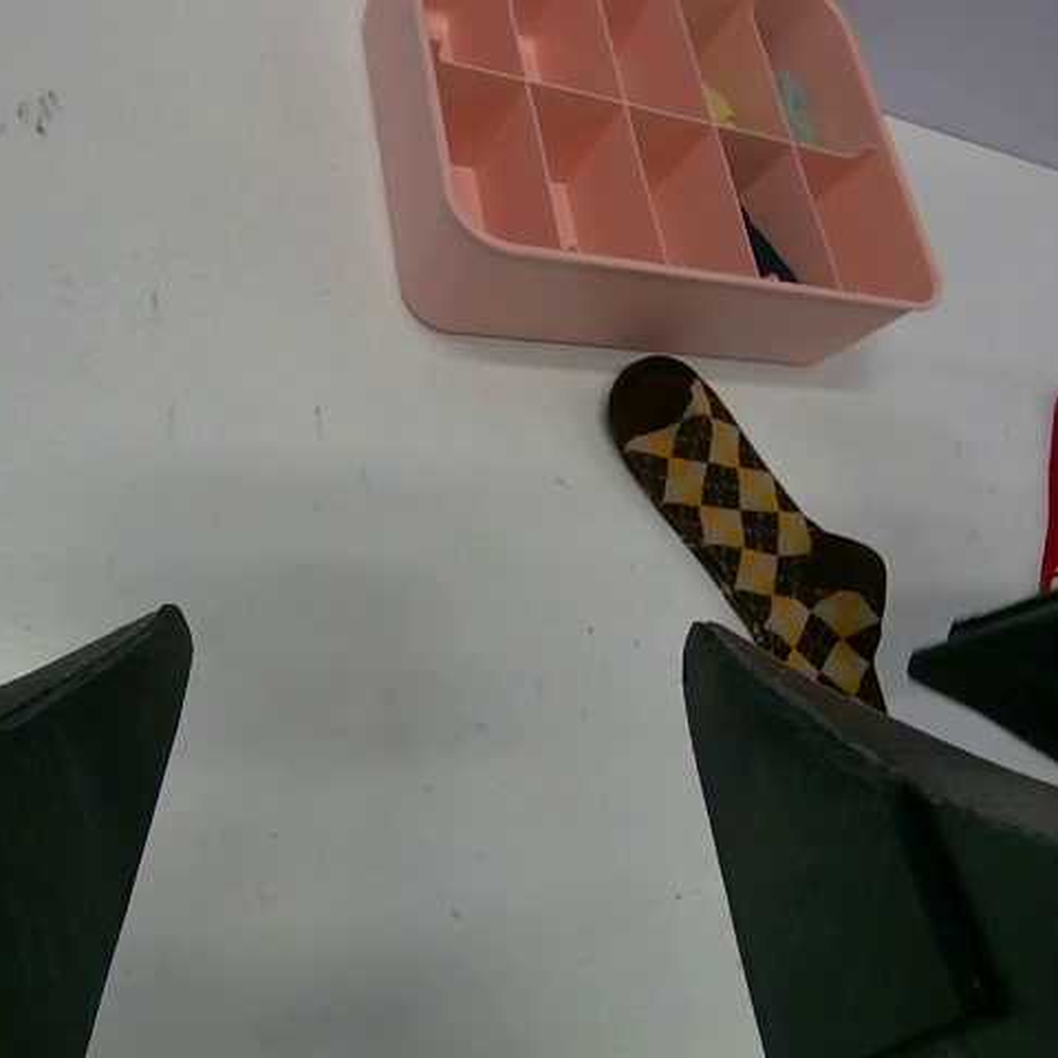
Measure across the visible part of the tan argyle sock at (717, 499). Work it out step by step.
Physical span: about 19.8 cm
Opposite edges: (611, 393), (873, 655)
Span in pixels = sqrt((873 - 611)^2 + (655 - 393)^2) = 371 px
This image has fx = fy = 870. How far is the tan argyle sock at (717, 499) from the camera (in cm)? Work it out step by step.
Depth = focal length * physical span / span in pixels = 870 * 19.8 / 371 = 46.4 cm
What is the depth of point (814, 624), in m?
0.45
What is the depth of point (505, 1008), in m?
0.34
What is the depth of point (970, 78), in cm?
65.8
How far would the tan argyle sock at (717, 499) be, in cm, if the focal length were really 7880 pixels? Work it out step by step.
Depth = focal length * physical span / span in pixels = 7880 * 19.8 / 371 = 420.5 cm
